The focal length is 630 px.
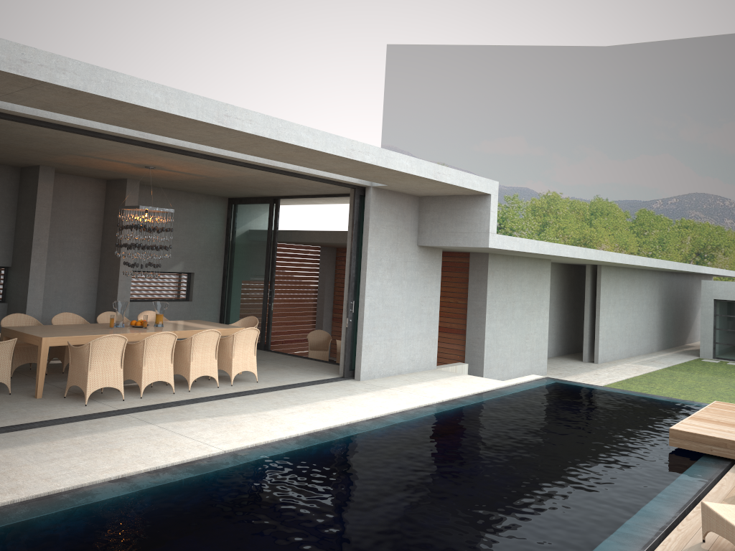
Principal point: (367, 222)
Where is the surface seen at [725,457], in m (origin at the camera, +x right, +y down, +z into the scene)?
(3.96, 2.60, 7.01)

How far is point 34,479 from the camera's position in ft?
17.3

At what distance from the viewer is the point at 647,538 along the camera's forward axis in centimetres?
480

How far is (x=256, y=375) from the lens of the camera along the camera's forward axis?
978cm

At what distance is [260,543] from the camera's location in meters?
4.34

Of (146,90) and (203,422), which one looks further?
(203,422)

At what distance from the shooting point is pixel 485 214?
1094 centimetres

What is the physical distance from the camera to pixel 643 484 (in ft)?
19.9

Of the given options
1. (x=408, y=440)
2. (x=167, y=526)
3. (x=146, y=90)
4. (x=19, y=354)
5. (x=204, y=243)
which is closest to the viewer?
(x=167, y=526)

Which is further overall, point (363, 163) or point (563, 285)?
point (563, 285)

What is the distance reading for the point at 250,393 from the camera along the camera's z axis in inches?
354

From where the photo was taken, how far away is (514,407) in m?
9.24

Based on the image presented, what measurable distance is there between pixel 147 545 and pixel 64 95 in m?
3.76

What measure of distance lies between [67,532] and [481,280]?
10.7 metres

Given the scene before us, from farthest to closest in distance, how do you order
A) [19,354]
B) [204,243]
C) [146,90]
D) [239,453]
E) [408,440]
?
[204,243] > [19,354] > [408,440] > [239,453] > [146,90]

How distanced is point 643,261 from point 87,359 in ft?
48.6

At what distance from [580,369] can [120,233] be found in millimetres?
12724

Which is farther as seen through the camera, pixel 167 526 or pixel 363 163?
pixel 363 163

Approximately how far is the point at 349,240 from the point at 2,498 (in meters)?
6.87

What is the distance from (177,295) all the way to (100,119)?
25.0ft

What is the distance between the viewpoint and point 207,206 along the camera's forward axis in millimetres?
13989

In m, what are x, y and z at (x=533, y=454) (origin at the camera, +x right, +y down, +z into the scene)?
(1.80, 2.52, 6.87)

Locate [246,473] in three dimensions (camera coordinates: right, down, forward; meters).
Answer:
(-1.10, 2.27, 5.75)
